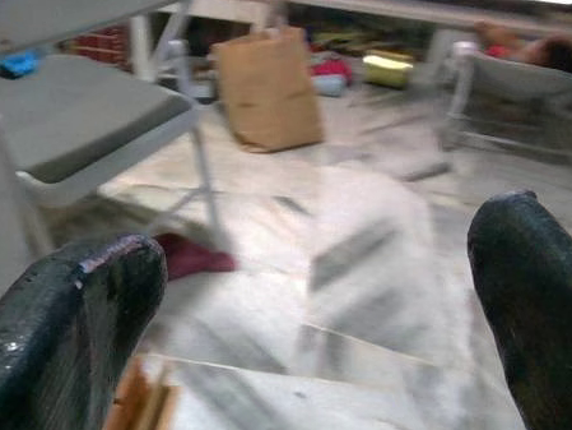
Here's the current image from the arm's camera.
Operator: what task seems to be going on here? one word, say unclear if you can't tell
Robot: Unclear
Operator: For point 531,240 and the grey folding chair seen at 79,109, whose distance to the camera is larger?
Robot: The grey folding chair seen at 79,109
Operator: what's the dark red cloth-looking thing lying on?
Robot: the floor
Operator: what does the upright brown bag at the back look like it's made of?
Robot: It looks like it's made of paper.
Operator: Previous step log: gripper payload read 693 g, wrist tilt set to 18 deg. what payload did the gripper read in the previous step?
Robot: The gripper payload read 693 g.
